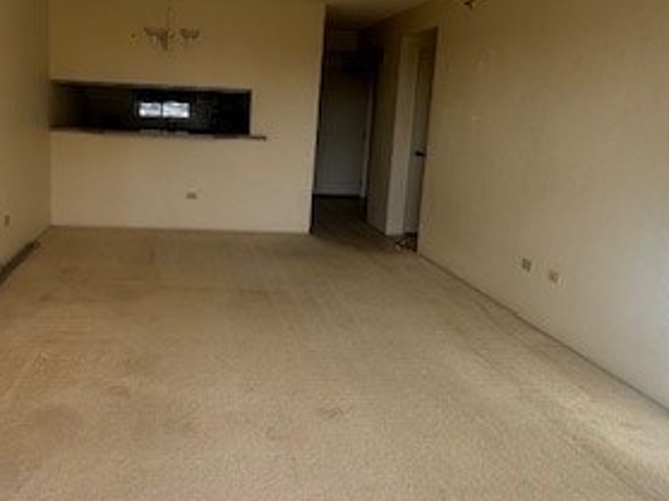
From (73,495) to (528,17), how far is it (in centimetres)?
398

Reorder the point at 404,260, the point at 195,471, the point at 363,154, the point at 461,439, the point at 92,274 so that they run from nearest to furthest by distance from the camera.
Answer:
the point at 195,471 < the point at 461,439 < the point at 92,274 < the point at 404,260 < the point at 363,154

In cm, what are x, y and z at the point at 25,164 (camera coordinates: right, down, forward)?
(-269, -75, 514)

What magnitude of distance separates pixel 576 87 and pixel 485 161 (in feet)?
3.80

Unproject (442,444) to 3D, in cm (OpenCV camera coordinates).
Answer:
(40, 77, 270)

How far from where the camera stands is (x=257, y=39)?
20.9 feet

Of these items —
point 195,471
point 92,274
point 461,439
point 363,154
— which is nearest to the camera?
point 195,471

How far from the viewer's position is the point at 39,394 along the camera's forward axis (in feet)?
8.85

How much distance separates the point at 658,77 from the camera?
330 centimetres

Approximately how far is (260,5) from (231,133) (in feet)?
4.37

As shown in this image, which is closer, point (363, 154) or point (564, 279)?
point (564, 279)

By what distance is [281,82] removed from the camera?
6.52 meters

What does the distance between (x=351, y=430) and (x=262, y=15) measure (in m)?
4.85

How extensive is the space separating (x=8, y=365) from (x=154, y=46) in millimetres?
4135

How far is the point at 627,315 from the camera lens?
3.52 meters

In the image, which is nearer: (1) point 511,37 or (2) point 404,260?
(1) point 511,37

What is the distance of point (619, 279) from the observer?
3571mm

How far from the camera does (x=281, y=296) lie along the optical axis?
4.54m

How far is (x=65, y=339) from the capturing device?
3.34 m

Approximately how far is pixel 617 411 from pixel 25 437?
8.54 feet

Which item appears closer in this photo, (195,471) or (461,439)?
(195,471)

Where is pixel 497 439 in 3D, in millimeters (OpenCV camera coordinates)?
(636, 767, 2792)

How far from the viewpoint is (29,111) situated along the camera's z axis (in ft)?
17.2
